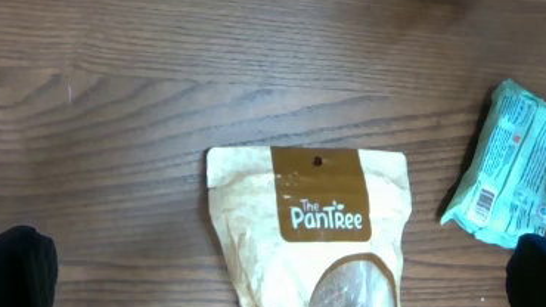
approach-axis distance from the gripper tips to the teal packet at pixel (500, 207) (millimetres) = 211
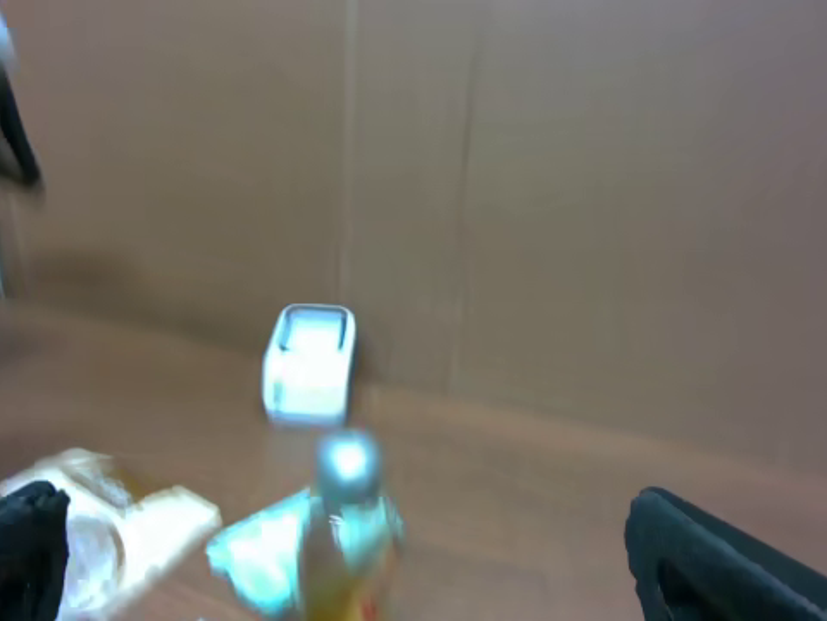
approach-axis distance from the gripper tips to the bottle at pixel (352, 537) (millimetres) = 118
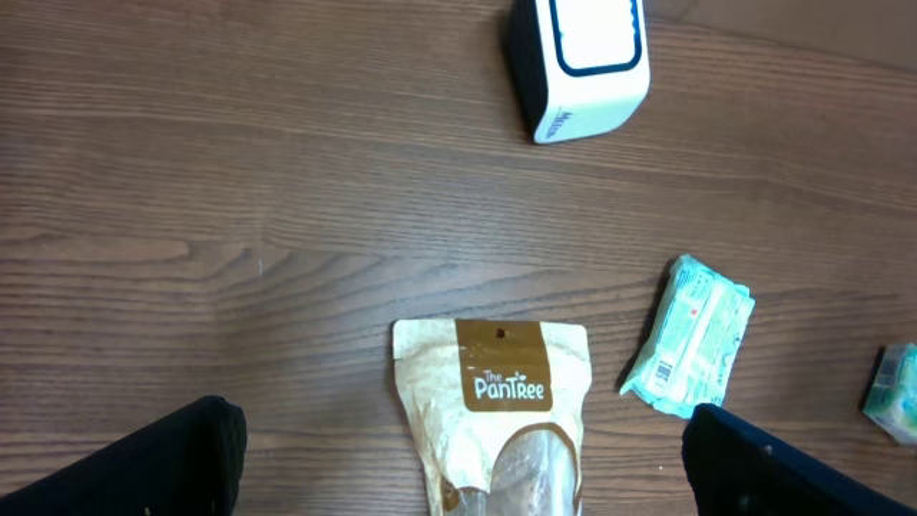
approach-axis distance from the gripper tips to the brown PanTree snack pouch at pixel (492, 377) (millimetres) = 177
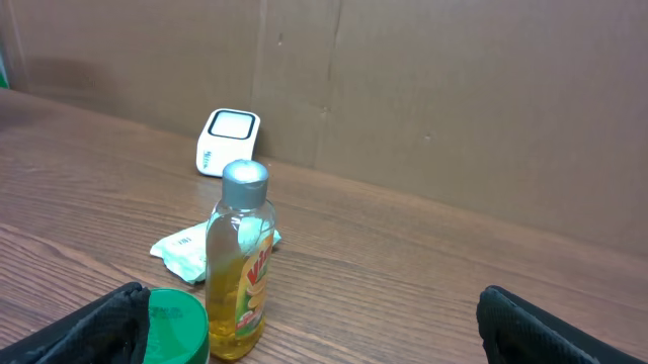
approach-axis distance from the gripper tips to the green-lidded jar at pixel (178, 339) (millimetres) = 61
